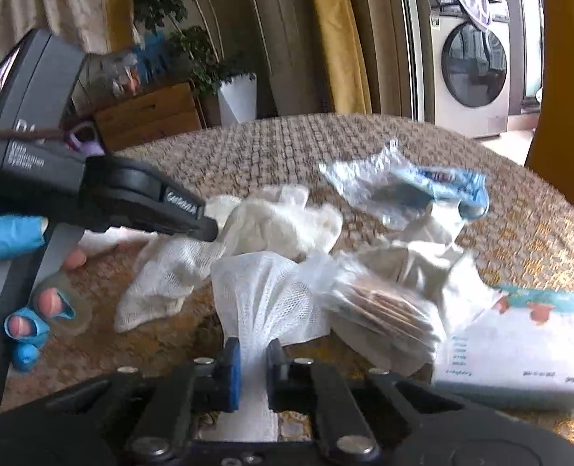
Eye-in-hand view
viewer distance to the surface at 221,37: 156.1cm.
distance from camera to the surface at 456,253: 22.4cm.
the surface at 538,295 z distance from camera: 18.8cm.
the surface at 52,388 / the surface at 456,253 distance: 32.2cm.
